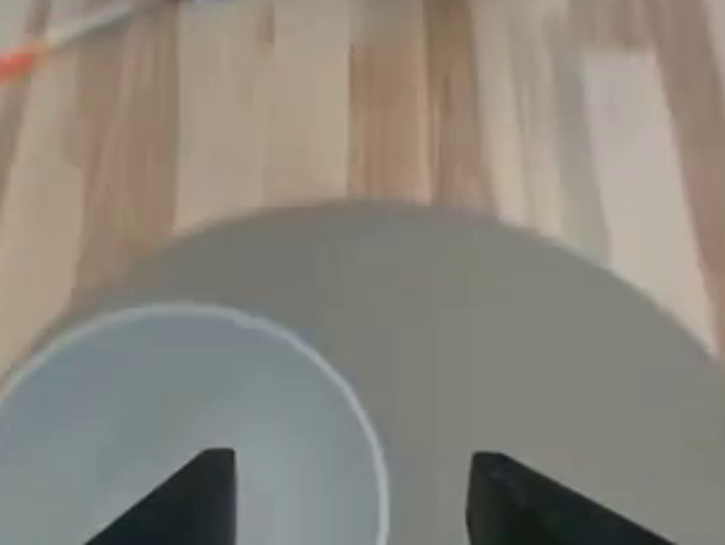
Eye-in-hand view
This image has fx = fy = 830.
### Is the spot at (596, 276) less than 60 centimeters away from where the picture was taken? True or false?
True

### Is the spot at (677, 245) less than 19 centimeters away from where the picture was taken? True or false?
False

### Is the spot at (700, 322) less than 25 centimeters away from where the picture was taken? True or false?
False

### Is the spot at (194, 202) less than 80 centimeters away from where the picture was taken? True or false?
True

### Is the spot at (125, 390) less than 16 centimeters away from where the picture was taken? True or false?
False

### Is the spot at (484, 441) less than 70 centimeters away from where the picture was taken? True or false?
True

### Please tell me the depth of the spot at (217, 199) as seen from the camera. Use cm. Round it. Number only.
43

